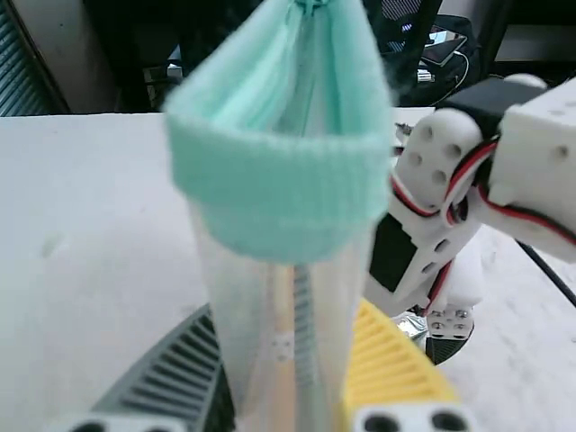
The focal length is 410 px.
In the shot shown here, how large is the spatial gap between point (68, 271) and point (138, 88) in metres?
1.343

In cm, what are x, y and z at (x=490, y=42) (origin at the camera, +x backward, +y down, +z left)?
(-154.2, -65.8, -76.8)

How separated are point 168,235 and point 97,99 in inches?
42.39

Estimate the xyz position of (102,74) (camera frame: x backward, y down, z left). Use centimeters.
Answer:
(-130.0, -45.4, 59.1)

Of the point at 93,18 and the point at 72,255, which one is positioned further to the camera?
the point at 93,18

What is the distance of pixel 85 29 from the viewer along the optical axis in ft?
3.875

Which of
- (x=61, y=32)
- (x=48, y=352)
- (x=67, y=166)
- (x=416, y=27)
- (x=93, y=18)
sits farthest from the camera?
(x=93, y=18)

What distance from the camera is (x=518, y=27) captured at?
1667 millimetres

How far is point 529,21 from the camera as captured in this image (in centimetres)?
155.7

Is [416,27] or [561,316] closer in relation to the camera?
[561,316]

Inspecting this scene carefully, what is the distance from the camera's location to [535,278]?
31.7cm

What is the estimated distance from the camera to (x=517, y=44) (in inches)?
67.39

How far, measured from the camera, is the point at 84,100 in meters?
1.104

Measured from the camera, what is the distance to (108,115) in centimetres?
45.2

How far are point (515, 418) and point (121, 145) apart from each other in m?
0.398

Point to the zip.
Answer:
(305,334)

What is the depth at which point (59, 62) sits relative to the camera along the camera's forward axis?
3.165ft

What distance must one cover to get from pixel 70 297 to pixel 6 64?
791 mm
